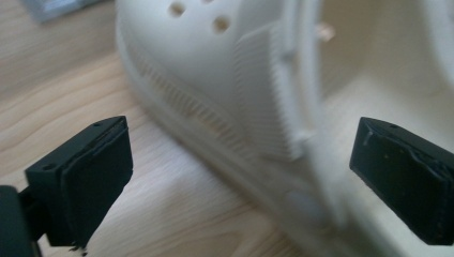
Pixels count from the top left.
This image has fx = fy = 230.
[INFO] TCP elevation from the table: 0.042 metres
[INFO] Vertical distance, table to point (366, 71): 0.000 metres
